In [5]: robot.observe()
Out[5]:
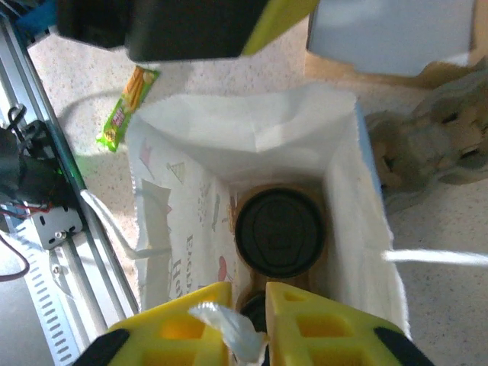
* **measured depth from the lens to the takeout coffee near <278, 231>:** 0.28 metres
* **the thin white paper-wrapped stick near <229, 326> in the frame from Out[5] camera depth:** 0.07 metres
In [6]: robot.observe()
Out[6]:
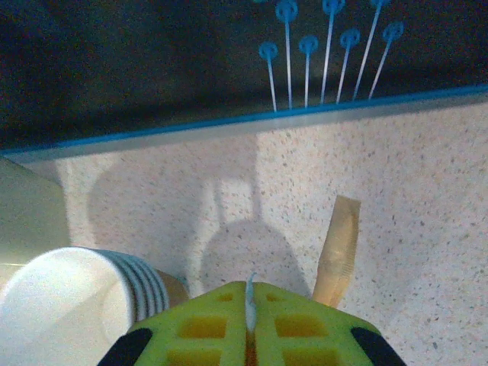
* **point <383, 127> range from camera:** 0.32 metres
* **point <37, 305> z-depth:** 0.19 metres
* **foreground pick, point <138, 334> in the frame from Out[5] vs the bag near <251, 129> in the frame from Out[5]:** point <138, 334> in the frame from Out[5]
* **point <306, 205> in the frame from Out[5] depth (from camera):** 0.29 metres
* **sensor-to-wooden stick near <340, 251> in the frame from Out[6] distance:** 0.12 metres
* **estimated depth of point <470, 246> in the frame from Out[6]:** 0.27 metres
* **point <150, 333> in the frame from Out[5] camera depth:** 0.06 metres
